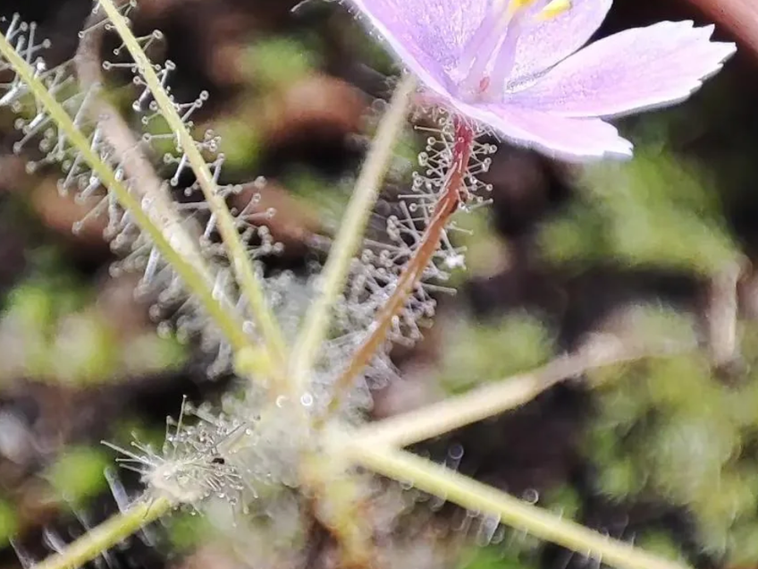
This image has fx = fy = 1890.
the spot at pixel (591, 241) vs the purple petal near (627, 72), which is further away Answer: spot at pixel (591, 241)
Camera-wise, the pink flower or the spot at pixel (526, 208), which is closer? Answer: pink flower
Taking depth into account, what's the distance between the purple petal near (627, 72) and the pink flower near (507, 12)? Give it in centimetres. Digits only. Answer: 0.6
Can you tell how far the spot at pixel (674, 331) is from the camera? Give it in centimetres. Digits only. Answer: 11.8
What's the range from the camera to the spot at pixel (576, 448)? Give it in centimetres. Digits only. Answer: 11.3
What is the true 3D distance from the spot at pixel (576, 448) to the spot at pixel (674, 331)? Give it in centimetres. Digits only. Answer: 1.0
